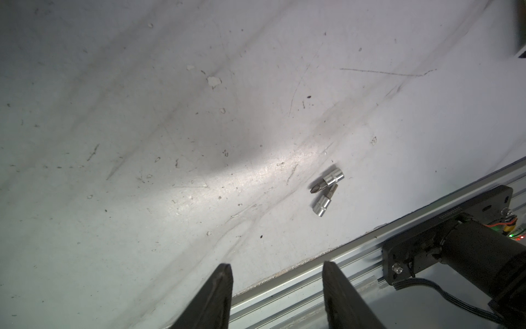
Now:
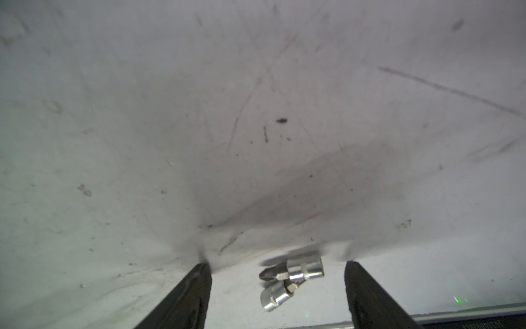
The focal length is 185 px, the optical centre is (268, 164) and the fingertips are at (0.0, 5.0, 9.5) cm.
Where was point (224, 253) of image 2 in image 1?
[289, 182]
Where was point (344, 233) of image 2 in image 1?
[347, 153]
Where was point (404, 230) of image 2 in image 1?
[375, 144]
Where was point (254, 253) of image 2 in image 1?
[304, 178]
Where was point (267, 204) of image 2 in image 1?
[308, 142]
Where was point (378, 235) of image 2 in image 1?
[364, 150]
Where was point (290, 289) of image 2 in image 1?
[329, 196]
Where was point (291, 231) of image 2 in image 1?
[321, 158]
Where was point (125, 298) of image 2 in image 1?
[231, 240]
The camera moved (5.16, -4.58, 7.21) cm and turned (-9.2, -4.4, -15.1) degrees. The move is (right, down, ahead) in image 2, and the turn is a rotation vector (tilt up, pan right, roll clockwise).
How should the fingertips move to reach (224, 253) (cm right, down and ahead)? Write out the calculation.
Match in image 1: (289, 182)
Lens distortion: small
With the camera's turn undone = (289, 182) rotated by (9.2, 4.4, 15.1) degrees = (302, 159)
Parallax in y = 159 − 253 = -94 px
Pixels from centre = 159 − 164 = -5 px
Depth = (focal length × move down − pixels from centre × move ahead) ÷ parallax = (185 × (-4.58) − (-5) × 7.21) ÷ (-94) = (-847.3 − (-36.05)) ÷ (-94) = -811.25 ÷ (-94) = 8.6 cm
Right of the camera ≈ -2.1 cm
Down from the camera ≈ 3.9 cm
Offset = (right, down, depth) − fingertips = (-2.1, 3.9, 8.6) − (0.0, 5.0, 9.5) = (-2.1, -1.1, -0.9) cm
Between the fingers? maybe
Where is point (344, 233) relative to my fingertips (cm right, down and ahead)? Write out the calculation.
Match in image 1: (347, 153)
Lens distortion: small
With the camera's turn undone = (347, 153) rotated by (9.2, 4.4, 15.1) degrees = (370, 146)
Parallax in y = 146 − 233 = -87 px
Pixels from centre = 146 − 164 = -18 px
Depth = (focal length × move down − pixels from centre × move ahead) ÷ parallax = (185 × (-4.58) − (-18) × 7.21) ÷ (-87) = (-847.3 − (-129.78)) ÷ (-87) = -717.52 ÷ (-87) = 8.2 cm
Right of the camera ≈ 3.4 cm
Down from the camera ≈ 2.9 cm
Offset = (right, down, depth) − fingertips = (3.4, 2.9, 8.2) − (0.0, 5.0, 9.5) = (3.4, -2.1, -1.3) cm
Between the fingers? no
